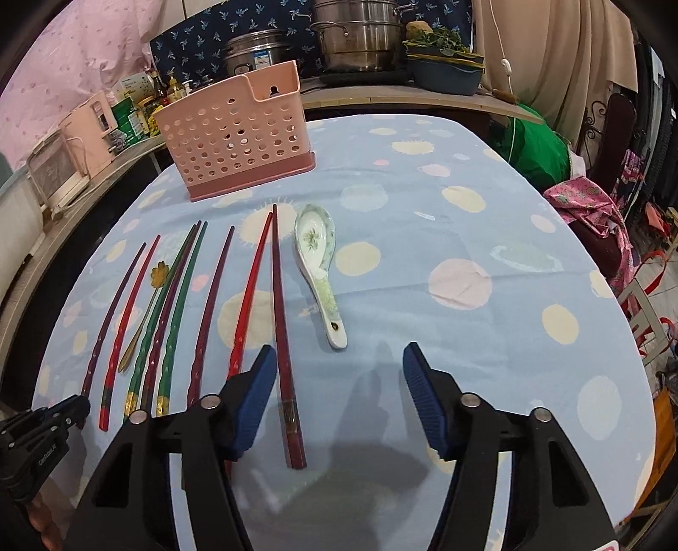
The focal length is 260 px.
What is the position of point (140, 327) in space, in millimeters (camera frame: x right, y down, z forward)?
(-182, 39, 186)

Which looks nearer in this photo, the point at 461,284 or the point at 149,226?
the point at 461,284

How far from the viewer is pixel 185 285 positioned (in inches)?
8.19

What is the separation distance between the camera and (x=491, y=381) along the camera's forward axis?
12.8 cm

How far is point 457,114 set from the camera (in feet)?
1.78

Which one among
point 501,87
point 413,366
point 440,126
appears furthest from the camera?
point 501,87

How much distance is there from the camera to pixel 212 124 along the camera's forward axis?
239 millimetres

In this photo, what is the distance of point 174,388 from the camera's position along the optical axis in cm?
14.9

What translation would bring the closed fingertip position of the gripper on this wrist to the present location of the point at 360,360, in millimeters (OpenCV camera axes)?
(11, 8, 21)

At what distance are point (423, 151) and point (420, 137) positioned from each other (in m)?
0.07

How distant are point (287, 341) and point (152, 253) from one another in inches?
8.74

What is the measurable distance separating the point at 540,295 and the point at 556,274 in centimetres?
3.5

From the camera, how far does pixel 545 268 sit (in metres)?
0.17

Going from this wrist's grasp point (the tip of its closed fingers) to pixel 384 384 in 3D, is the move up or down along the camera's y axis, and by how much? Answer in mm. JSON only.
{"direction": "down", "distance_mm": 19}

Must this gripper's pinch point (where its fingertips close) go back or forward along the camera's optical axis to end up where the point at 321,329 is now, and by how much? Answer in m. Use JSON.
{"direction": "forward", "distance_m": 0.039}

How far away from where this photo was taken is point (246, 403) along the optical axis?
0.247 feet

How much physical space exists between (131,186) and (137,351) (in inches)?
25.01

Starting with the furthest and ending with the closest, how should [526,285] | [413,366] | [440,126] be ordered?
[440,126] > [526,285] > [413,366]

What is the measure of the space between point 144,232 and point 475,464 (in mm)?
412

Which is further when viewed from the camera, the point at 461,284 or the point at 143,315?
the point at 143,315

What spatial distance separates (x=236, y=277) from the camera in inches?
8.15

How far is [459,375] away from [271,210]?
229 mm

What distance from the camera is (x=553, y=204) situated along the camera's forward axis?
61.3 centimetres

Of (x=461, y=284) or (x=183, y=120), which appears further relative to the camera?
(x=183, y=120)

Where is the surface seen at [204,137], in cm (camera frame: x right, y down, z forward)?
(-16.4, -17.8, 25.1)

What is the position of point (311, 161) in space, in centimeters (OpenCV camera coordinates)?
(-3.8, -16.0, 31.3)

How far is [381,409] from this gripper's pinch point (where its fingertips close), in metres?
0.04
